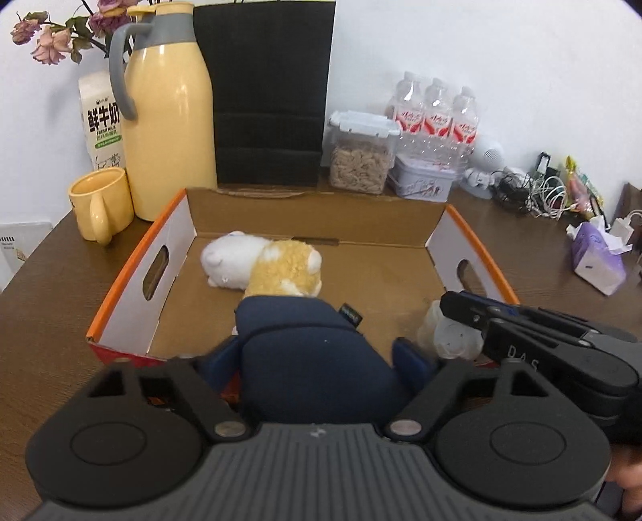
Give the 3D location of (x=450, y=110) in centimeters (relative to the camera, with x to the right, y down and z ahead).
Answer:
(26.5, -31.9, 50.4)

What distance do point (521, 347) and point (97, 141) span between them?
1.908ft

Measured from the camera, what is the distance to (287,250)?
26.0 cm

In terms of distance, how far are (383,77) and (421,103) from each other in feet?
0.293

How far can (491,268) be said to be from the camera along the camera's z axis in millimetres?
254

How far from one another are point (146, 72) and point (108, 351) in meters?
0.322

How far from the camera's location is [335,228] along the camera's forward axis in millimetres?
363

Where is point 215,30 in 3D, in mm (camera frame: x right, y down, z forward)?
(-166, -381, 347)

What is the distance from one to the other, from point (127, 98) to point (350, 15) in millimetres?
423

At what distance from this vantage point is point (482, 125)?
54.2 cm

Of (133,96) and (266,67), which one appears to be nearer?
(133,96)

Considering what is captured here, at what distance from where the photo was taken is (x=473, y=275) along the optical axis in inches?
11.46

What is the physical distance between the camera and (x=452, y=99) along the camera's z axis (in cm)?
50.2

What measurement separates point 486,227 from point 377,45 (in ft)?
1.306

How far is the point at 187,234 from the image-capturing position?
33.6 cm

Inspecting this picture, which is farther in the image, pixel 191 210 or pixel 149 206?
pixel 149 206

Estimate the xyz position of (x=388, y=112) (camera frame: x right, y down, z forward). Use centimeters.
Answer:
(13.7, -30.7, 52.4)

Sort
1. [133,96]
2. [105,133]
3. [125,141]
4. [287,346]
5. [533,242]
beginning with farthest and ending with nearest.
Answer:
[533,242]
[105,133]
[125,141]
[133,96]
[287,346]

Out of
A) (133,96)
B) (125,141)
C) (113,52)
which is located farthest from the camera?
(125,141)

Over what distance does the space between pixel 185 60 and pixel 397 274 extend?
0.379 meters

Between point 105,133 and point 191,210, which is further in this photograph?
point 105,133

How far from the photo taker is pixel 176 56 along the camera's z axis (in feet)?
0.894

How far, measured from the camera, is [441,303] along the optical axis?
0.669 feet
